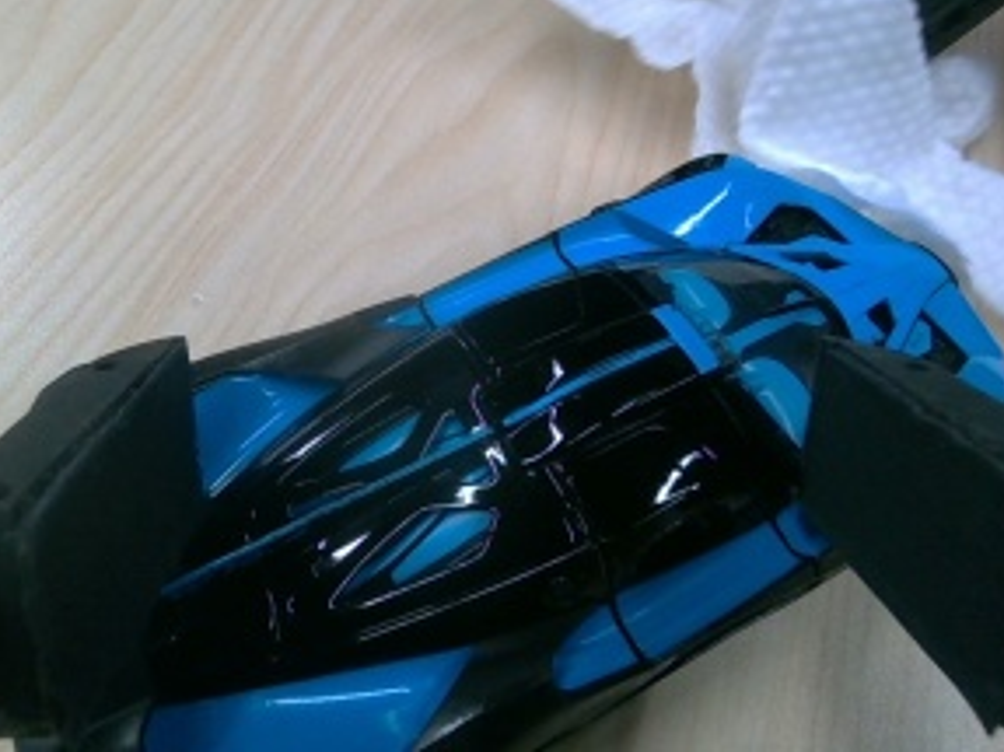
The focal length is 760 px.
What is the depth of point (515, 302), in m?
0.108
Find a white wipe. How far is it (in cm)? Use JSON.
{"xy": [830, 103], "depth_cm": 14.9}
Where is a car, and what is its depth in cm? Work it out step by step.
Pixel: (505, 519)
Edges: (463, 274), (631, 692)
Apparent span = √((631 − 463)² + (692 − 274)²) = 450 px
Physical span ≈ 5.8 cm
Distance from the camera = focal length × physical span ÷ apparent span = 760 × 5.8 ÷ 450 = 9.8 cm
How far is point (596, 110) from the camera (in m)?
0.178
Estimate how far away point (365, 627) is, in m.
0.086
